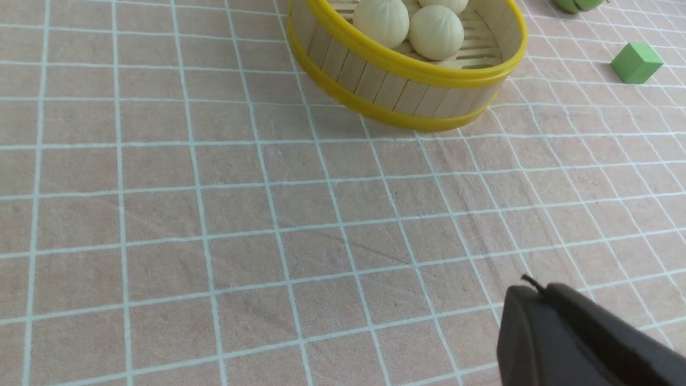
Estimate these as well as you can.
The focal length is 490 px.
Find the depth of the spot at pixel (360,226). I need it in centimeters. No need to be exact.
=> 38 cm.
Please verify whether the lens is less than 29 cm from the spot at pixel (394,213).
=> No.
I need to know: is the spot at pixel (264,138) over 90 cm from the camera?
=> No.
